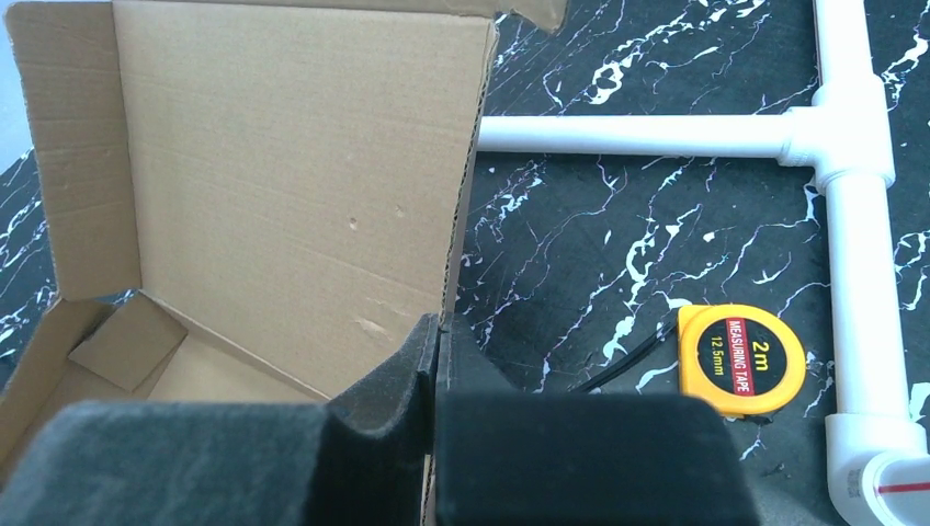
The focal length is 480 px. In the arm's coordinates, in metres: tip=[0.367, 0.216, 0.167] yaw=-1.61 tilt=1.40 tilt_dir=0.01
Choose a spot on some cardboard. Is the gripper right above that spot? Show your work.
Cardboard: at (257, 126)
Spot straight below the gripper: (526, 420)
Gap right in the picture ~ -0.088 m
Gap up in the picture ~ 0.107 m
Picture right, in the arm's axes = (cos(yaw), sin(yaw)) = (cos(-1.61), sin(-1.61)) = (-0.039, -0.999)
Picture up, in the arm's axes = (-sin(yaw), cos(yaw)) = (0.999, -0.039)
Move = gap right * picture right + gap up * picture up = -0.088 * (-0.039, -0.999) + 0.107 * (0.999, -0.039) = (0.110, 0.084) m
Goal = tip + move = (0.367, 0.216) + (0.110, 0.084) = (0.477, 0.300) m
Length of the move = sqrt(0.110**2 + 0.084**2) = 0.138 m
Lined up (within 0.02 m)? 0.138 >= 0.02, so no
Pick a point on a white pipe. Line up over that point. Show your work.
White pipe: at (831, 136)
Spot straight below the gripper: (526, 420)
Gap right in the picture ~ 0.190 m
Gap up in the picture ~ 0.132 m
Picture right, in the arm's axes = (cos(yaw), sin(yaw)) = (cos(-1.61), sin(-1.61)) = (-0.039, -0.999)
Picture up, in the arm's axes = (-sin(yaw), cos(yaw)) = (0.999, -0.039)
Move = gap right * picture right + gap up * picture up = 0.190 * (-0.039, -0.999) + 0.132 * (0.999, -0.039) = (0.124, -0.195) m
Goal = tip + move = (0.367, 0.216) + (0.124, -0.195) = (0.491, 0.021) m
Length of the move = sqrt(0.124**2 + (-0.195)**2) = 0.231 m
Lined up before moving (within 0.02 m)? 0.231 >= 0.02, so no
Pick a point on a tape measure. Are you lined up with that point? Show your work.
Tape measure: at (740, 351)
Spot straight below the gripper: (526, 420)
Gap right in the picture ~ 0.114 m
Gap up in the picture ~ 0.020 m
Picture right, in the arm's axes = (cos(yaw), sin(yaw)) = (cos(-1.61), sin(-1.61)) = (-0.039, -0.999)
Picture up, in the arm's axes = (-sin(yaw), cos(yaw)) = (0.999, -0.039)
Move = gap right * picture right + gap up * picture up = 0.114 * (-0.039, -0.999) + 0.020 * (0.999, -0.039) = (0.016, -0.115) m
Goal = tip + move = (0.367, 0.216) + (0.016, -0.115) = (0.383, 0.101) m
Length of the move = sqrt(0.016**2 + (-0.115)**2) = 0.116 m
Lined up (within 0.02 m)? 0.116 >= 0.02, so no
